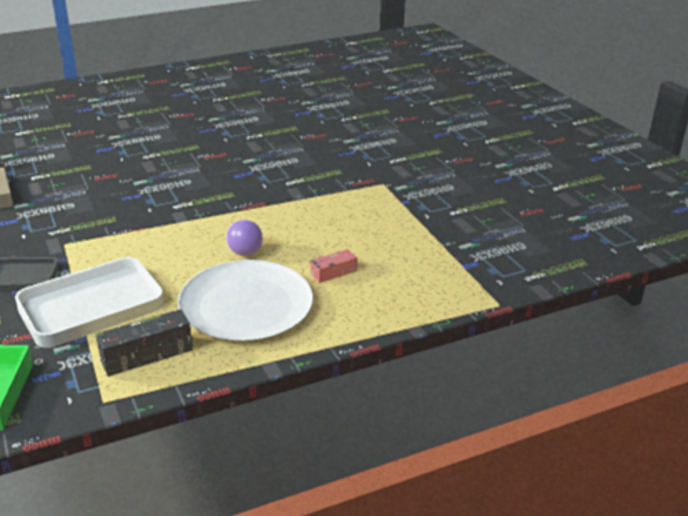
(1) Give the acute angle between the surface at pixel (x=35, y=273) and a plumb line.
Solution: Approx. 90 degrees.
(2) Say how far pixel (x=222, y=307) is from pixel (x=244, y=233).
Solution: Approx. 5.3in.
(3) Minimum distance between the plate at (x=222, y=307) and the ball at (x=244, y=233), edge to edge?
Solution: Approx. 0.7in.
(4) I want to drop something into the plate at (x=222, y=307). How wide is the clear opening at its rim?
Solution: Approx. 7.3in.
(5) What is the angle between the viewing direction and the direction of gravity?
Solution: Approx. 57 degrees.
